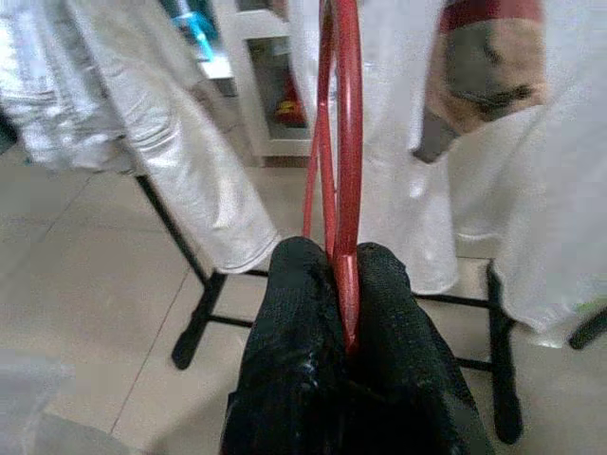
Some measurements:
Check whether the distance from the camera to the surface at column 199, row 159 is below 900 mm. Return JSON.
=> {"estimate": true}
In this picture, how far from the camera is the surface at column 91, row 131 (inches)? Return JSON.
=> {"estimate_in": 17.0}
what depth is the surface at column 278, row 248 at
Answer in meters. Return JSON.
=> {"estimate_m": 0.088}
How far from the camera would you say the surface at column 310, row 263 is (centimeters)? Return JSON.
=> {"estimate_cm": 7.6}
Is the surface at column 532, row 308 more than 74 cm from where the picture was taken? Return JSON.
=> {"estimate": false}
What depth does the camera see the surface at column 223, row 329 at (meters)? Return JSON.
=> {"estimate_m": 0.895}
